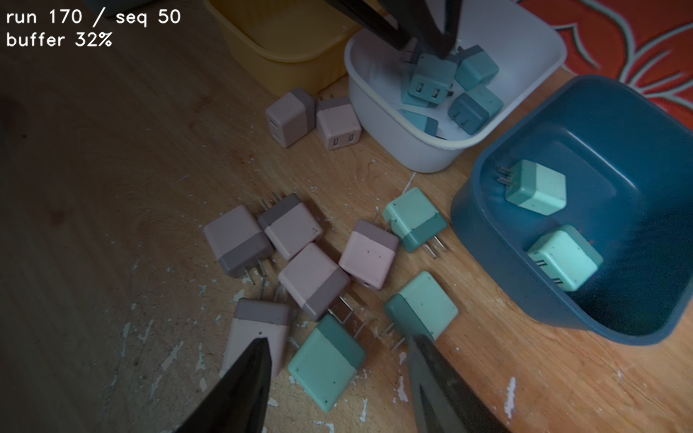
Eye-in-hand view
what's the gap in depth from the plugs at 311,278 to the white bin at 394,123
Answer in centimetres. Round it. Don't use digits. Four centimetres.
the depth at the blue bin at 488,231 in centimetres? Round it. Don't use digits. Nineteen centimetres.
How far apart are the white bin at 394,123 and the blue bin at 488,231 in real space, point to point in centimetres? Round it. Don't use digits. Twelve centimetres.
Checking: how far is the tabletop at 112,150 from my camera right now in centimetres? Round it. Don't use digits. Twenty-five centimetres.
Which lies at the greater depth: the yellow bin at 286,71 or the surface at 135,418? The yellow bin at 286,71.
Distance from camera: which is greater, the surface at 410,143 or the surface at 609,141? The surface at 609,141.
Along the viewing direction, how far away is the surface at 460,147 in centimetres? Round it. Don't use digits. Twenty-one centimetres.
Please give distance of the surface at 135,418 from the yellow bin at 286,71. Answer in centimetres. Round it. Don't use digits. Thirty centimetres.
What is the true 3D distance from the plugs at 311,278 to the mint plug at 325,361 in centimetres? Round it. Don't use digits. Five centimetres.
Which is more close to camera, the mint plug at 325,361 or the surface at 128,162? The mint plug at 325,361.
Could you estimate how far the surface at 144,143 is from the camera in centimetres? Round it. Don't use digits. Twenty-six centimetres.
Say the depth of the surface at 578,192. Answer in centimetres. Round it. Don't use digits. Twenty-eight centimetres.
